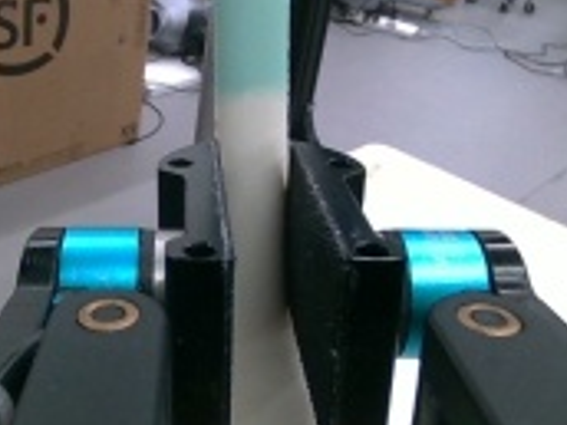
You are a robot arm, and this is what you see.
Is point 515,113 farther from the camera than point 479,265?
Yes.

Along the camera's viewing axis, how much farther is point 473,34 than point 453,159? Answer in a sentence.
The distance from the camera to point 473,34 exceeds that to point 453,159 by 4.5ft.

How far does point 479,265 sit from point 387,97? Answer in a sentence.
The real-world distance between point 387,97 and point 479,265 is approximately 9.5ft.

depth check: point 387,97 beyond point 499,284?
Yes.

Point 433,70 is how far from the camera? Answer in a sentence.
In this image, the depth of point 433,70 is roughly 10.9ft.

